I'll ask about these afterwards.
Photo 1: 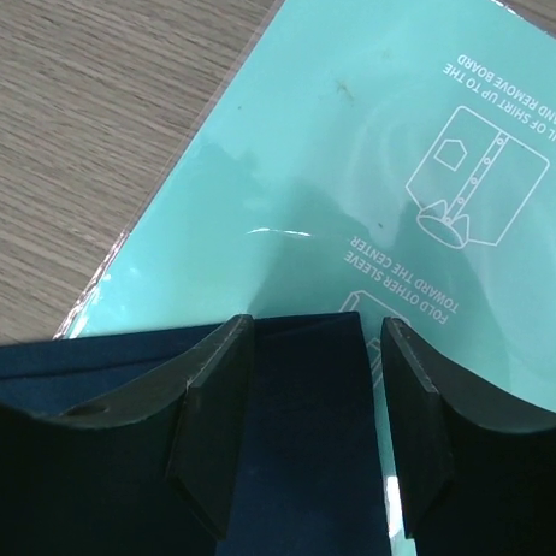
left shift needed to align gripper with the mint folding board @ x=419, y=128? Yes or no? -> no
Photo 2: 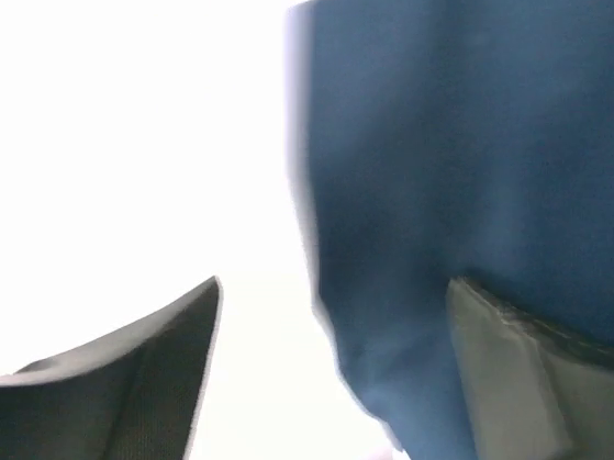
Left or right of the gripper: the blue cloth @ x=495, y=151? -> right
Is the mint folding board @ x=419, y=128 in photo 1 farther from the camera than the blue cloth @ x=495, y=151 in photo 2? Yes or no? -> yes
